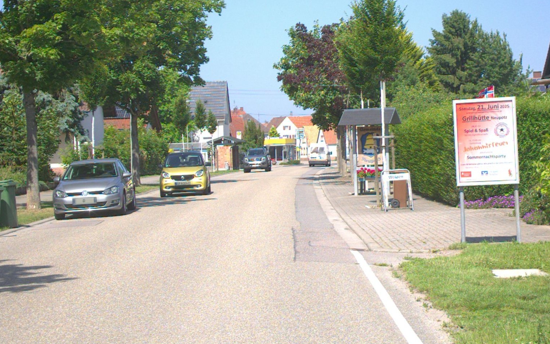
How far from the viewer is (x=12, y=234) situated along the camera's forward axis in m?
25.6

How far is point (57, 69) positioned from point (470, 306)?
23968 millimetres

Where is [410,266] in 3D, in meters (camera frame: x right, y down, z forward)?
(1.77, 1.23, 16.18)

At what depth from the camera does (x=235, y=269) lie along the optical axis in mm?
15954

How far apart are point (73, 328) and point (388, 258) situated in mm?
7444

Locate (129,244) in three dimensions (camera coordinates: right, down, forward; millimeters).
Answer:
(-2404, 1192, 20578)

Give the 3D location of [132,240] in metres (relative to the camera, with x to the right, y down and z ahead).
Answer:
(-2.45, 1.18, 21.51)

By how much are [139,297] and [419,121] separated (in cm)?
2523

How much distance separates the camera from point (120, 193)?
30.9 metres

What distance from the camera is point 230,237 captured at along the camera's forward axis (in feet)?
70.9

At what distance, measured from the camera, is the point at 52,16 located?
34279 mm

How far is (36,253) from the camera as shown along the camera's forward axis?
64.7ft

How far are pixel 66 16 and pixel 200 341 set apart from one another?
2363 centimetres

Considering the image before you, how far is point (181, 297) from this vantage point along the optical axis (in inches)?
511

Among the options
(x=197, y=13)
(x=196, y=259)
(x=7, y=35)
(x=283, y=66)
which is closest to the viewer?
(x=196, y=259)

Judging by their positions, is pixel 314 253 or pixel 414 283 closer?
pixel 414 283

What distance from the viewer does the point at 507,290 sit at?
1282 cm

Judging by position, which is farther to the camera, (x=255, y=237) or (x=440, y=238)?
(x=255, y=237)

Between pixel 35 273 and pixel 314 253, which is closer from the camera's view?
pixel 35 273

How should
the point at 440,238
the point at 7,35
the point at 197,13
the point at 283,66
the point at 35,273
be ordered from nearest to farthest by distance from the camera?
1. the point at 35,273
2. the point at 440,238
3. the point at 7,35
4. the point at 197,13
5. the point at 283,66

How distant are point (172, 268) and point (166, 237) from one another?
6.05 m

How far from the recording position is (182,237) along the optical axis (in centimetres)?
2182

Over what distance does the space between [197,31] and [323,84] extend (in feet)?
22.0
